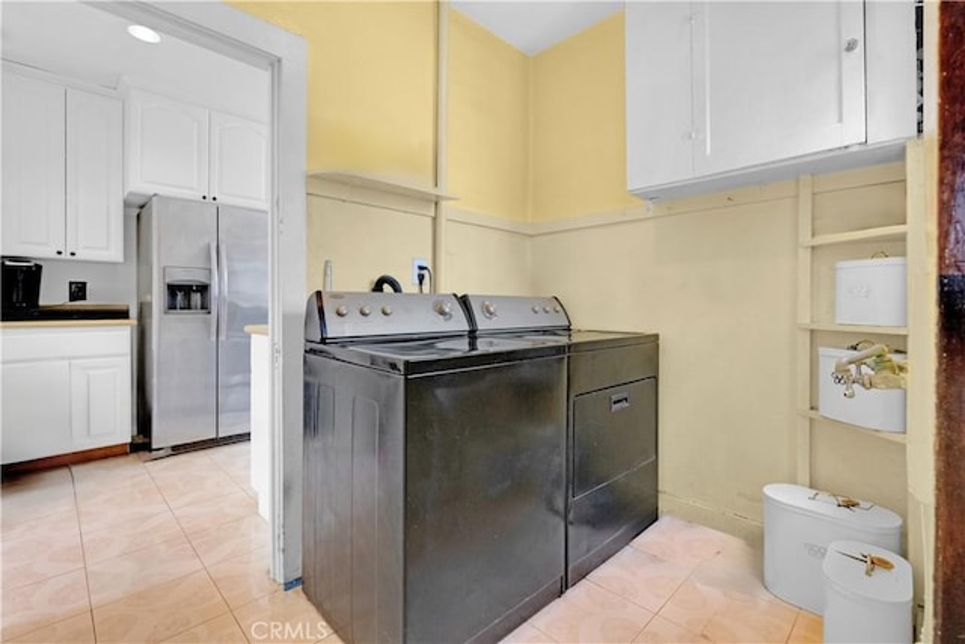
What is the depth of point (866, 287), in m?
1.57
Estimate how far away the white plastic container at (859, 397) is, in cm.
159.1
